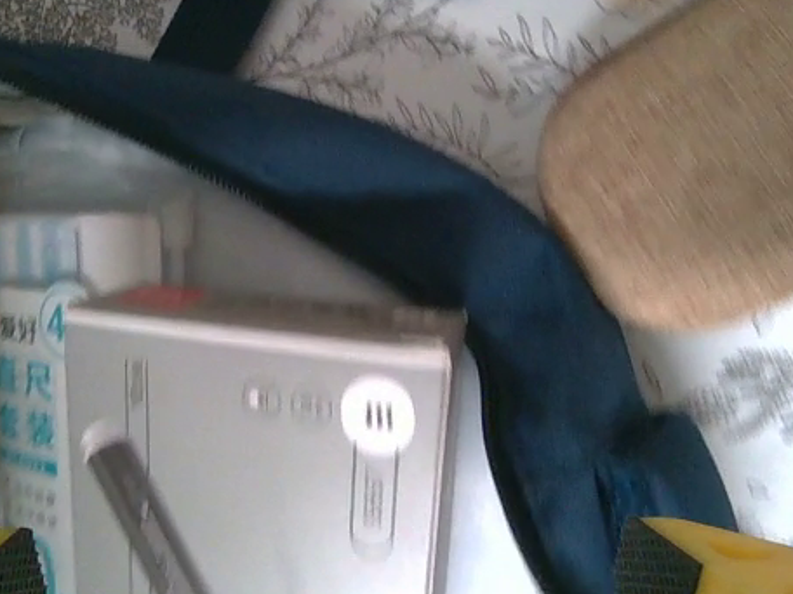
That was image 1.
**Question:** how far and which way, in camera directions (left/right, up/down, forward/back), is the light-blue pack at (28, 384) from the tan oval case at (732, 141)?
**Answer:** Left: 16 centimetres, then down: 5 centimetres, then forward: 7 centimetres

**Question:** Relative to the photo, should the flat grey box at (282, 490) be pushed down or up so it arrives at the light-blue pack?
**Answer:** Up

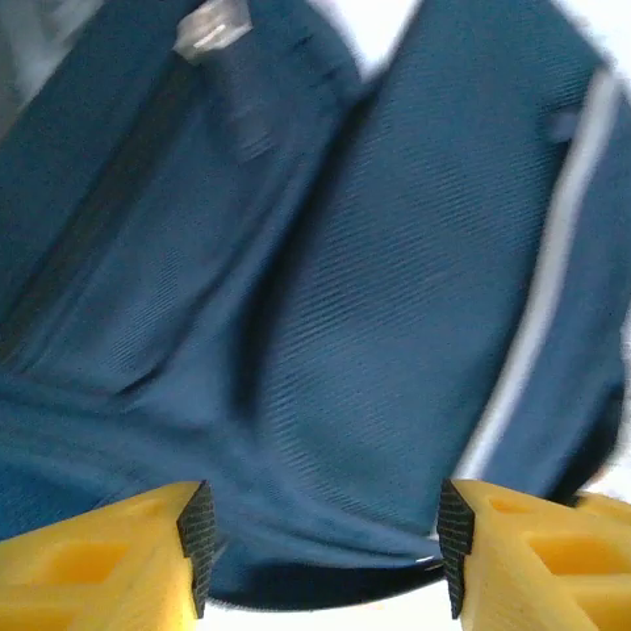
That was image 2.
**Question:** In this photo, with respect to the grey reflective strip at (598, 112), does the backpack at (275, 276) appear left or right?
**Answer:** Left

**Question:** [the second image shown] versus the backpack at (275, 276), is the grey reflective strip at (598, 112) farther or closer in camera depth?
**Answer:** Farther

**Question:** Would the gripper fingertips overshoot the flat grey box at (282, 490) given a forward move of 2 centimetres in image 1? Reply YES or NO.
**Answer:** NO

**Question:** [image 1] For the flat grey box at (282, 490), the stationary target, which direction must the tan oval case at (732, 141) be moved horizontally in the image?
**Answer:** Left

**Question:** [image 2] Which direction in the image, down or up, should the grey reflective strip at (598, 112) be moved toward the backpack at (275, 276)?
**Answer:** Down

